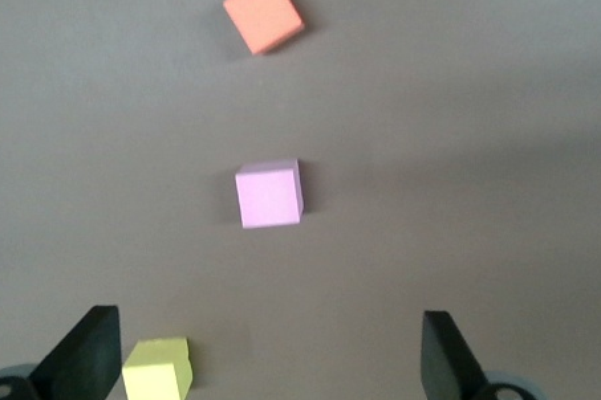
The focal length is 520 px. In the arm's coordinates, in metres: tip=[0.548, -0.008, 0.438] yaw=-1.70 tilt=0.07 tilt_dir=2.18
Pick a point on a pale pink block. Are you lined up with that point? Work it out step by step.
Pale pink block: pixel (268, 184)
Going straight down, the gripper lands at: (314, 146)
Error right in the picture ≈ -0.047 m
Error up in the picture ≈ -0.032 m
Picture right, in the arm's axes = (cos(yaw), sin(yaw)) = (cos(-1.70), sin(-1.70)) = (-0.129, -0.992)
Picture up, in the arm's axes = (-sin(yaw), cos(yaw)) = (0.992, -0.129)
Move = error right × picture right + error up × picture up = -0.047 × (-0.129, -0.992) + (-0.032) × (0.992, -0.129) = (-0.026, 0.051) m
Target = tip + move = (0.548, -0.008) + (-0.026, 0.051) = (0.522, 0.043) m
Length of the move = √((-0.026)² + 0.051²) = 0.057 m
Lined up (within 0.02 m)? 0.057 ≥ 0.02, so no
